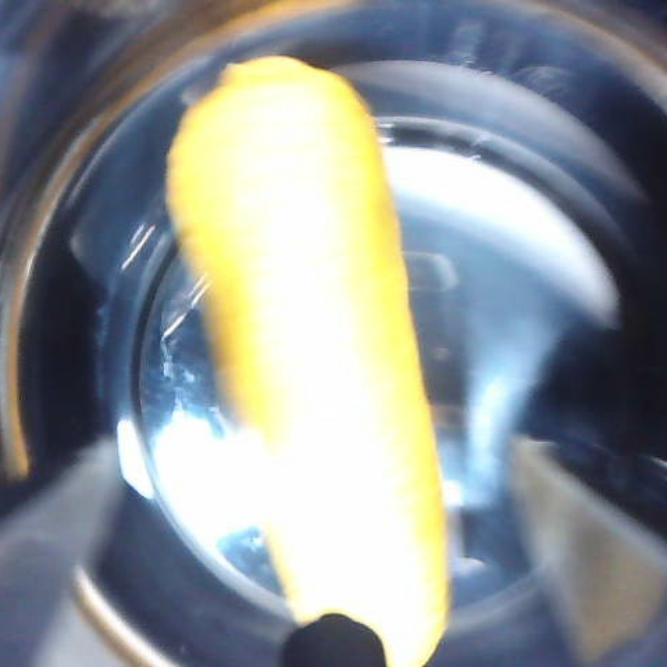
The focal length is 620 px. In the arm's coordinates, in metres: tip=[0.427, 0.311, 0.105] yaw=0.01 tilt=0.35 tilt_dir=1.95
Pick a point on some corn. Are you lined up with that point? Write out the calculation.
Corn: at (309, 363)
Where the gripper would land: (331, 481)
Error right in the image ≈ -0.003 m
Error up in the image ≈ 0.024 m
Image right, in the arm's axes = (cos(yaw), sin(yaw)) = (cos(0.01), sin(0.01)) = (1.000, 0.010)
Image up, in the arm's axes = (-sin(yaw), cos(yaw)) = (-0.010, 1.000)
Move = error right × image right + error up × image up = -0.003 × (1.000, 0.010) + 0.024 × (-0.010, 1.000) = (-0.003, 0.024) m
New position = tip + move = (0.427, 0.311) + (-0.003, 0.024) = (0.424, 0.335) m
Length of the move = √((-0.003)² + 0.024²) = 0.024 m
Lined up (within 0.02 m)? 0.024 ≥ 0.02, so no
